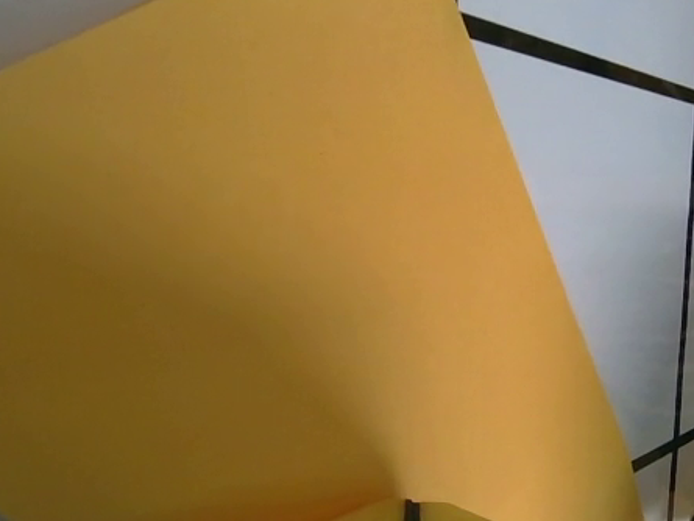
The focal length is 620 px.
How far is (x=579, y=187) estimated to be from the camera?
0.436 feet

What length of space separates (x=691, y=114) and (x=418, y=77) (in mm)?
105

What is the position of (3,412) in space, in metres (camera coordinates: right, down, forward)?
(-0.037, 0.016, 0.068)

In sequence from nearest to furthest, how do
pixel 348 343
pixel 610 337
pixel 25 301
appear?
pixel 25 301 < pixel 348 343 < pixel 610 337

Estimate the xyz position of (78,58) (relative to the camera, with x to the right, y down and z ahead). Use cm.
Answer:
(-2.9, -2.2, 7.1)

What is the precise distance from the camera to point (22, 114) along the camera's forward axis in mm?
68

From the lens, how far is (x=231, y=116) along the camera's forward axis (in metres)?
0.082

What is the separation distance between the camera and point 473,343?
11.2 cm

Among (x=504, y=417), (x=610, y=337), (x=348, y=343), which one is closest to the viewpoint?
(x=348, y=343)

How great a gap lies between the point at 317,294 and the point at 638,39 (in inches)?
4.23

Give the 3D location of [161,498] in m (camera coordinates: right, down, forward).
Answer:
(-0.024, 0.030, 0.078)

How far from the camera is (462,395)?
0.111 meters

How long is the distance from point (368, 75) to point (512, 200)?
3.9 cm

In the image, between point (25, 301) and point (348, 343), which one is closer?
point (25, 301)

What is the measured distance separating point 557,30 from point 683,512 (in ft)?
0.496

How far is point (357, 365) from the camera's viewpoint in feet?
0.315

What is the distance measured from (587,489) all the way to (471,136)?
0.293 feet

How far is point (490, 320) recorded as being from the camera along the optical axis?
0.115m

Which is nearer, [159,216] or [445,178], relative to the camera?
[159,216]

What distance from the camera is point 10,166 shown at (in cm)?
6.7

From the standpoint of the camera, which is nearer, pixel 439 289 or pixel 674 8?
pixel 439 289

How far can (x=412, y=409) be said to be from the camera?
10.3cm

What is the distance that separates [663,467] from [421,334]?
114mm
